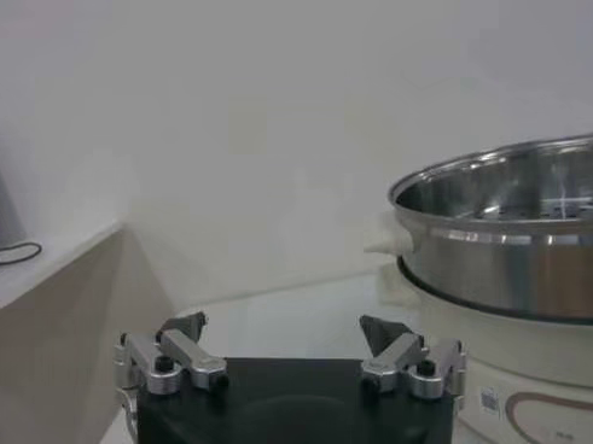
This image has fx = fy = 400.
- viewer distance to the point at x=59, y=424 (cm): 89.1
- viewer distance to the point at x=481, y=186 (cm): 49.0
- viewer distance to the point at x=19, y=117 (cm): 72.4
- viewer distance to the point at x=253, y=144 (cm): 71.3
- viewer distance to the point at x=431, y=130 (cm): 69.1
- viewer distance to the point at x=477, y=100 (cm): 67.3
